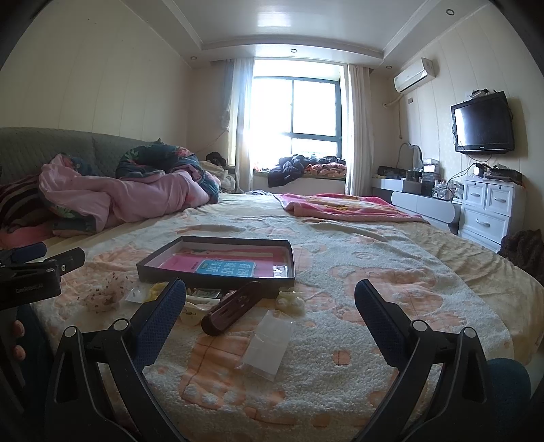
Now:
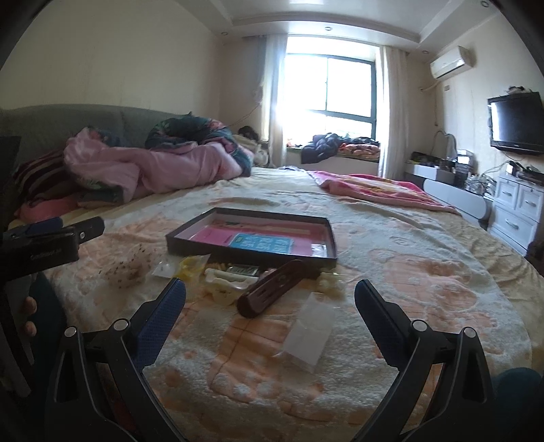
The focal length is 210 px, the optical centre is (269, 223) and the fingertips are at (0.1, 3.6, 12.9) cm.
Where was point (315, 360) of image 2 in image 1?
[275, 370]
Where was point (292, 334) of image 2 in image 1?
[251, 347]
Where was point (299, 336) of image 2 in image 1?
[257, 349]
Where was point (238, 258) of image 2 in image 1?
[203, 283]
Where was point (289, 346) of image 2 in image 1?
[248, 358]
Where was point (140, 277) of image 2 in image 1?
[115, 303]
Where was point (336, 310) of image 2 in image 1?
[292, 325]
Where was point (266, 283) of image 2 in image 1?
[227, 303]
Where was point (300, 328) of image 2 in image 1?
[257, 342]
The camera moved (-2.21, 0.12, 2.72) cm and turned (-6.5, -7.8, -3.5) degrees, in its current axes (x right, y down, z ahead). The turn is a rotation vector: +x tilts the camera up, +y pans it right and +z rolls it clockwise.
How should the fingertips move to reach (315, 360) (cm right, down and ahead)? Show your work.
Same point in image 1: (275, 370)
Lens distortion: too large to triangulate
Depth by eye ≈ 16.6 cm
Right of the camera ≈ 4.4 cm
Down from the camera ≈ 13.2 cm
From the fingertips = (right, down, depth) - fingertips = (4.4, 13.2, 16.6) - (0.1, 3.6, 12.9) = (4.3, 9.6, 3.7) cm
Between the fingers? no
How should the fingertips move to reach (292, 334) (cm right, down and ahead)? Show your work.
Same point in image 1: (251, 347)
Lens distortion: too large to triangulate
Depth by eye ≈ 18.3 cm
Right of the camera ≈ 2.3 cm
Down from the camera ≈ 10.8 cm
From the fingertips = (right, down, depth) - fingertips = (2.3, 10.8, 18.3) - (0.1, 3.6, 12.9) = (2.2, 7.2, 5.4) cm
Between the fingers? no
